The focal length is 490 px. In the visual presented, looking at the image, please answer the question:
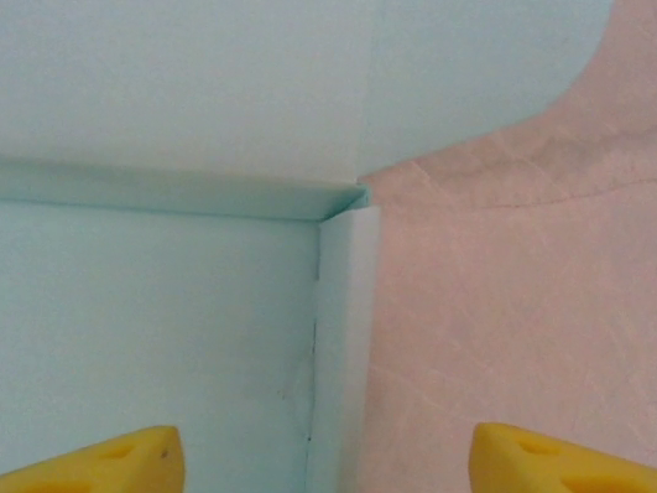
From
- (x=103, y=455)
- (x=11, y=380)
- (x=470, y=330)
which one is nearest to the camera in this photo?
(x=103, y=455)

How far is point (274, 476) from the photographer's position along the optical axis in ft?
0.443

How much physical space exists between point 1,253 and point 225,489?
87mm

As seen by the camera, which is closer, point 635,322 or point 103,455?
point 103,455

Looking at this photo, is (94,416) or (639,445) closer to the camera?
(94,416)

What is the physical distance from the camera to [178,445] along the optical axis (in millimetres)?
92

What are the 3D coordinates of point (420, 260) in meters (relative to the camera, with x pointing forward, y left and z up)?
(0.144, -0.027, -0.004)

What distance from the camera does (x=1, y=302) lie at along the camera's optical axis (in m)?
0.123

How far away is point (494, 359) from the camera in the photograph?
0.148 meters

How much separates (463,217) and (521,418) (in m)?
0.065

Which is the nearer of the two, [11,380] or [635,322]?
[11,380]

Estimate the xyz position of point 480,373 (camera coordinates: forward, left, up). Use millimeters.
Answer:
(147, -46, -39)

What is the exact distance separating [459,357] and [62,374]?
11.2cm

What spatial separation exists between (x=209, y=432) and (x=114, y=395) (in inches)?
1.09

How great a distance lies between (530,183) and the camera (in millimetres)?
151

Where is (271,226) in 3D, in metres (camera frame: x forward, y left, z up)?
(0.136, 0.016, 0.006)

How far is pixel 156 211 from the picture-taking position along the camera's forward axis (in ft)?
0.428

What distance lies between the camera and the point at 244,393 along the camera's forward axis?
134 mm

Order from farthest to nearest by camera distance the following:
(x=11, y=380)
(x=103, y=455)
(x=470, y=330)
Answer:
(x=470, y=330) > (x=11, y=380) > (x=103, y=455)

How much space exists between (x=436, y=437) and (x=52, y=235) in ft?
0.401

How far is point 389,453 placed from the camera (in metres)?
0.141

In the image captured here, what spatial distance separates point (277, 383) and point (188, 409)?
0.025m

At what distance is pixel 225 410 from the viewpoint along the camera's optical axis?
0.133m
